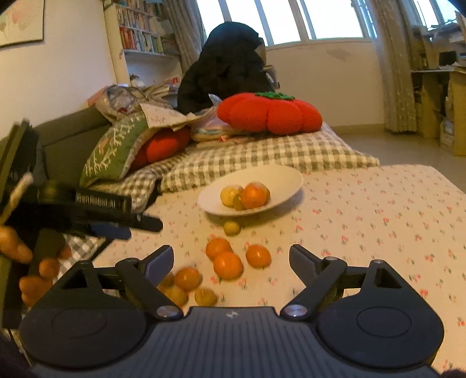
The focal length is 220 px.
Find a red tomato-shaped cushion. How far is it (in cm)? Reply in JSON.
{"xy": [277, 113], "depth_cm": 60.5}
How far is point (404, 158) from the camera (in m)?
1.282
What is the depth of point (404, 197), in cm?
32.2
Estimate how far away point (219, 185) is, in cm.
49.4
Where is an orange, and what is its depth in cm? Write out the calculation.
Location: (227, 264)
Endpoints: (213, 265), (242, 265)
Apparent size = 242 - 213 = 29 px
True size ≈ 3.8 cm
Distance from the camera = focal length · true size / apparent size = 220 · 3.8 / 29 = 28.8 cm
